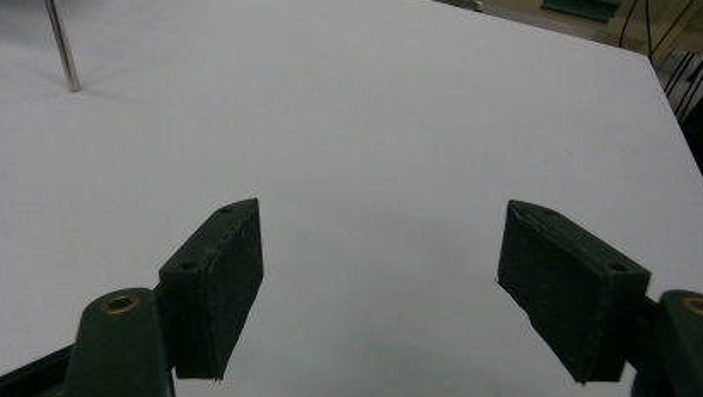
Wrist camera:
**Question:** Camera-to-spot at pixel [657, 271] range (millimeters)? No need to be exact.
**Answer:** 178mm

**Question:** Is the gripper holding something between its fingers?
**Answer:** No, there is nothing between the fingers.

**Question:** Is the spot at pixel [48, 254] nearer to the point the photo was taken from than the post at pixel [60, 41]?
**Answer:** yep

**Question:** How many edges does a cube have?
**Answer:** 12 edges

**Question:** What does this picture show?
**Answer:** It shows a pair of dark gripper fingers spread apart over a plain pale surface, with a thin metal rod at the upper left and some cables beyond the edge at the upper right.

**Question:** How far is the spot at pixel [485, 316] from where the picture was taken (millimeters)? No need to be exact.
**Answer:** 151mm

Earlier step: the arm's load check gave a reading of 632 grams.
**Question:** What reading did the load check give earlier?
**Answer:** 632 grams

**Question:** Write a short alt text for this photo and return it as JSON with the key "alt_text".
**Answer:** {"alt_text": "Two dark gripper fingers held open above a mostly bare pale surface"}

